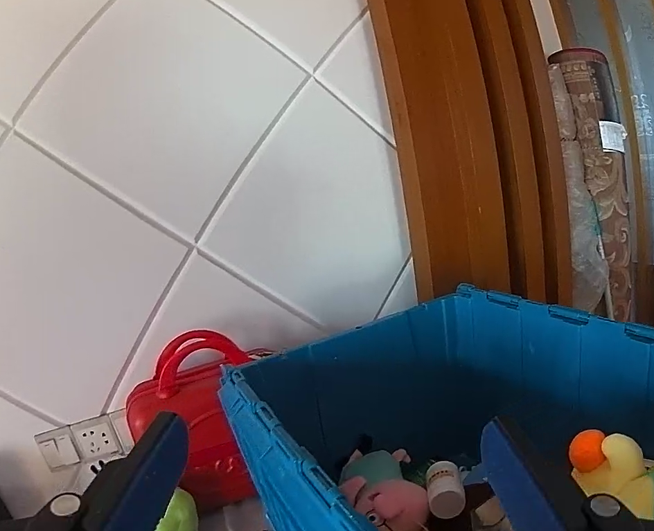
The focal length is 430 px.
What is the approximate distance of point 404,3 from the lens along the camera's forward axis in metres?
0.768

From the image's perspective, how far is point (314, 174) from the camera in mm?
843

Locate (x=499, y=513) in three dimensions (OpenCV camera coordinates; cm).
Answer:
(13.3, 18.8, 26.7)

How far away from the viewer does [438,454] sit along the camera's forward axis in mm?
658

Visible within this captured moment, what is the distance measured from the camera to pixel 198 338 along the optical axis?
689mm

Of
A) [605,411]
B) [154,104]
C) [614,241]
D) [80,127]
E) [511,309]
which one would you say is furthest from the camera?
[614,241]

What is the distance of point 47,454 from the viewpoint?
0.623m

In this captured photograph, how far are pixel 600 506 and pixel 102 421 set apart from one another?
2.657ft

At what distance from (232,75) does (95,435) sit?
2.394ft

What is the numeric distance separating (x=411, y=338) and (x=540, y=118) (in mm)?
693

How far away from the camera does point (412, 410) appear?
0.632 metres

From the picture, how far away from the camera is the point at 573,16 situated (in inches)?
47.06

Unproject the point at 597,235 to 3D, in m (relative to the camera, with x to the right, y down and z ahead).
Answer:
(0.784, -0.103, 1.058)

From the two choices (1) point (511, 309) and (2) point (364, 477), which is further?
(1) point (511, 309)

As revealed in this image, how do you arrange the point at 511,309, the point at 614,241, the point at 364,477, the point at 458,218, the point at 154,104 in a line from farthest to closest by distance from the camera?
the point at 614,241, the point at 458,218, the point at 154,104, the point at 511,309, the point at 364,477

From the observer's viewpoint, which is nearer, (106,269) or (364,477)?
(364,477)

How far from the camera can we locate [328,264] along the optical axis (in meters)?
0.871

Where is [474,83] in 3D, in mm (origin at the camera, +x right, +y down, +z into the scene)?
(312, -396, 817)

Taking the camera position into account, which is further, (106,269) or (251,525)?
(106,269)

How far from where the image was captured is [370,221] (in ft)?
2.981

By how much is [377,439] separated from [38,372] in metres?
0.607

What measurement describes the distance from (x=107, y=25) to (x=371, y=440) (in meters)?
0.858

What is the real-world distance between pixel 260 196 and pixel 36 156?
432 millimetres
